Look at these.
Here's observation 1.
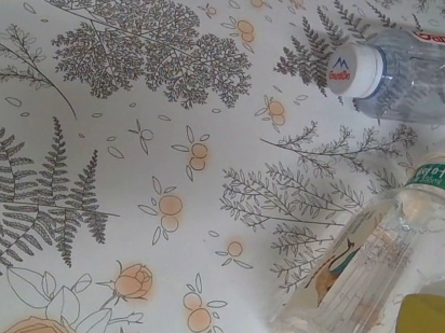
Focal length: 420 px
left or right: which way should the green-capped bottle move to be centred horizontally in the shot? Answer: Left.
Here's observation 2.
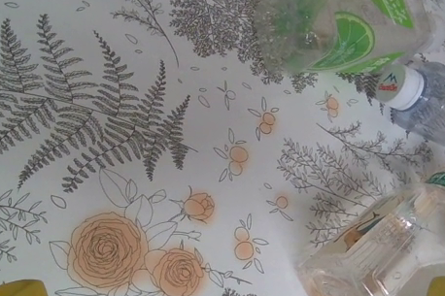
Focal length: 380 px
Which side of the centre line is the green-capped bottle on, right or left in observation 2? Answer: Right.
